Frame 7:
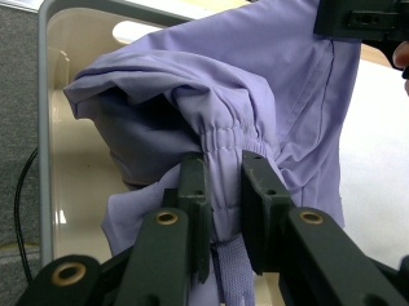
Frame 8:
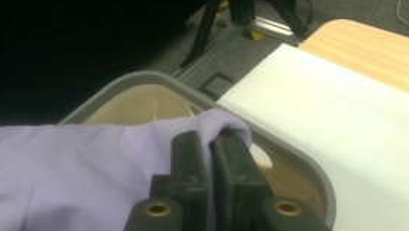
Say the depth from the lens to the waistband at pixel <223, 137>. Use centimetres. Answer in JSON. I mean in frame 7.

{"value_cm": 11.2}

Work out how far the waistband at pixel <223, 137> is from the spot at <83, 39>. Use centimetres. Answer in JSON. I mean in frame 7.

{"value_cm": 17.6}

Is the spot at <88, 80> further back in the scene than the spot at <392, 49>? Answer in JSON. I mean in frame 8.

{"value": true}

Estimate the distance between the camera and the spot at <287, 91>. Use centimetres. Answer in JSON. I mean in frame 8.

{"value_cm": 34.0}

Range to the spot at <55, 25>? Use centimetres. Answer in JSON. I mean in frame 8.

{"value_cm": 95.6}

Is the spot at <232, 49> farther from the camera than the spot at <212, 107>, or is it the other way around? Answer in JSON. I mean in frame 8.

{"value": "spot at <232, 49>"}

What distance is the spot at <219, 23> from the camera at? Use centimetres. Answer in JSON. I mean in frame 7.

{"value_cm": 18.5}

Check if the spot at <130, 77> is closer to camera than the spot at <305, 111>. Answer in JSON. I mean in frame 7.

{"value": true}

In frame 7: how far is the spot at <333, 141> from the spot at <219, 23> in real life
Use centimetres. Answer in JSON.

{"value_cm": 11.0}

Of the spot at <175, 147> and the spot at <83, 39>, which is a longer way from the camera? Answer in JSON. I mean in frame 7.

{"value": "spot at <83, 39>"}

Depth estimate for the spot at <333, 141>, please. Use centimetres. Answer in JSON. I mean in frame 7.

{"value_cm": 19.4}

